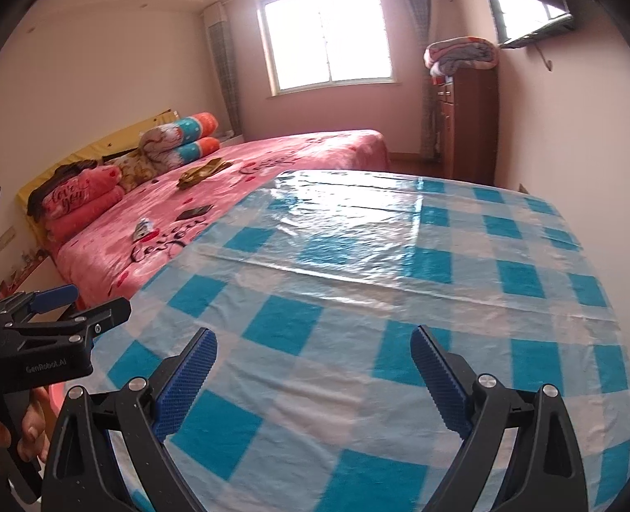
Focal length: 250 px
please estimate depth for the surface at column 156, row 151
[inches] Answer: ~67.3 in.
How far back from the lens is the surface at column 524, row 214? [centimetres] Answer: ~31.0 cm.
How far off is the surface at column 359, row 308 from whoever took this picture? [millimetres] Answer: ~219 mm.
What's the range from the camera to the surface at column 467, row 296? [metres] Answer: ~0.208 m.
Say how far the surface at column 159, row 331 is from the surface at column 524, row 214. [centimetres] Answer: ~53.5 cm.
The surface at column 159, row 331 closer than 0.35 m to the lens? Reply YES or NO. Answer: YES.
